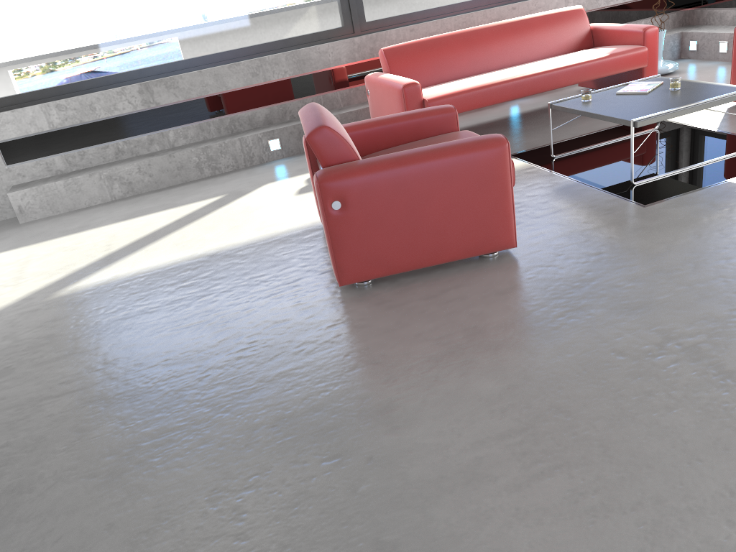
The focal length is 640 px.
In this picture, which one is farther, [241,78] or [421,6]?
[421,6]

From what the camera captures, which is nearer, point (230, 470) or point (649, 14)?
point (230, 470)

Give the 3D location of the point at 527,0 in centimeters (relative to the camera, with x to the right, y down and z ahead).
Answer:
(180, -310, 716)

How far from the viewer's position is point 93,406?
9.50ft

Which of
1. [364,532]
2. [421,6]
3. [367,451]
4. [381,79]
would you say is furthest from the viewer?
[421,6]

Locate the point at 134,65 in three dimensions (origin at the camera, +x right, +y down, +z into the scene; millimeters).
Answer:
(-2274, -2057, 6215)

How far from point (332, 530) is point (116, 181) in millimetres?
4994

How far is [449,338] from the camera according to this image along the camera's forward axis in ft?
9.52

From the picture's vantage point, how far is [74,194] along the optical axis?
602 centimetres

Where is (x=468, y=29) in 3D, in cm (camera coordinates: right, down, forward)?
(99, -241, 625)

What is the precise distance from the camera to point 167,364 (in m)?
3.13

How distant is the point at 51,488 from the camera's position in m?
2.43

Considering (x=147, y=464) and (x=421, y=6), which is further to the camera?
(x=421, y=6)

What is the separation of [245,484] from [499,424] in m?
0.94

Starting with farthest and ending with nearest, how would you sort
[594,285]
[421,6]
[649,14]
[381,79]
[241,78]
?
[649,14] → [421,6] → [241,78] → [381,79] → [594,285]

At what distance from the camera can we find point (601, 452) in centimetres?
211

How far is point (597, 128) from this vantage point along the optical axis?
5555 mm

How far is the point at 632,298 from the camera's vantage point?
2941 millimetres

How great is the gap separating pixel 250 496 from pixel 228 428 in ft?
1.40

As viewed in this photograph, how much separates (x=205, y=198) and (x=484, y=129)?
8.92 ft

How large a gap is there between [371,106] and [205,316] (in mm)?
3412

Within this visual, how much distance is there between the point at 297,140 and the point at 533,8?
3115 millimetres

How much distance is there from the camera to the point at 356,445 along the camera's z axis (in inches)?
92.5
